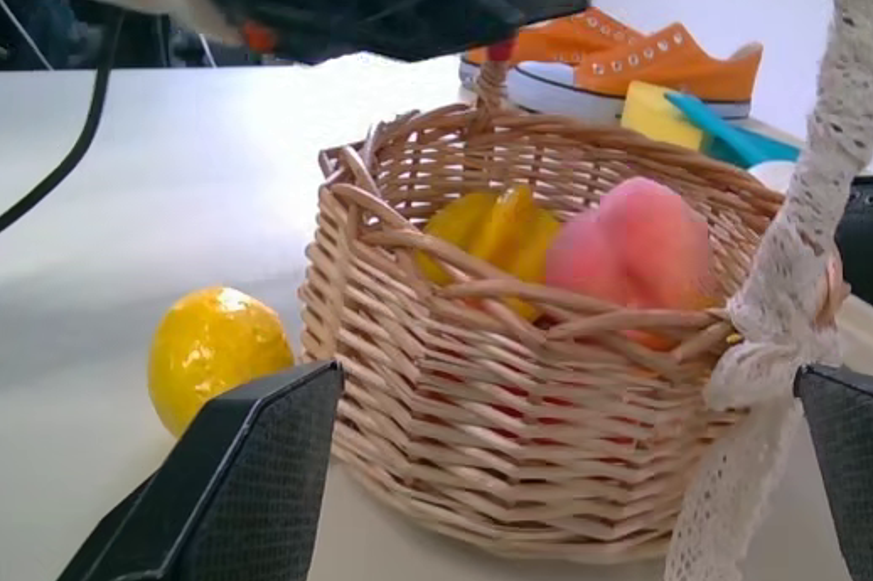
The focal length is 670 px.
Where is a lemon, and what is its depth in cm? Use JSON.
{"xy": [218, 341], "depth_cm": 24.2}
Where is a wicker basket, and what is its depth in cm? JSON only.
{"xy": [528, 440], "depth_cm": 19.7}
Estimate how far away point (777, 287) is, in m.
0.167
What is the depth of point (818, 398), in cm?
9.7
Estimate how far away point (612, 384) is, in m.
0.183
